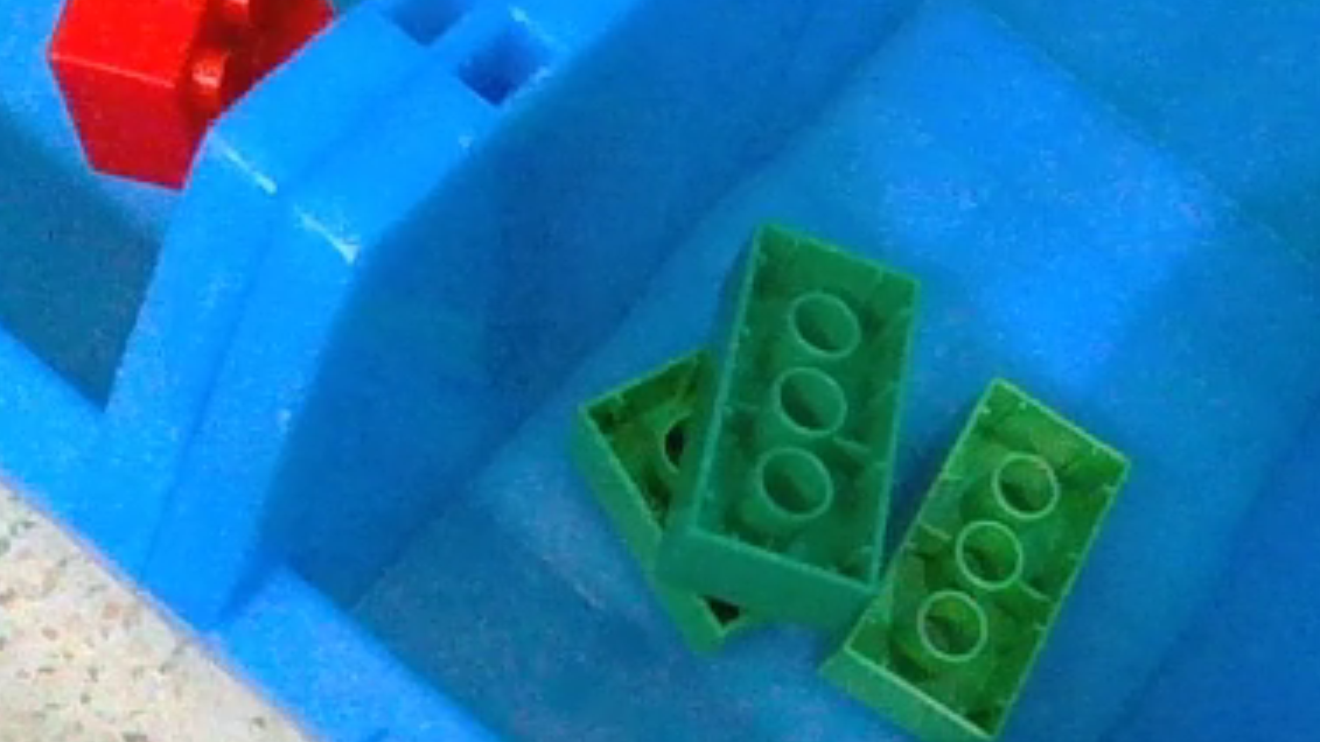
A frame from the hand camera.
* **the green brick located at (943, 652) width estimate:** 3 centimetres
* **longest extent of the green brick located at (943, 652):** 7 centimetres
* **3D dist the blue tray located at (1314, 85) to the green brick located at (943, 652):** 14 centimetres
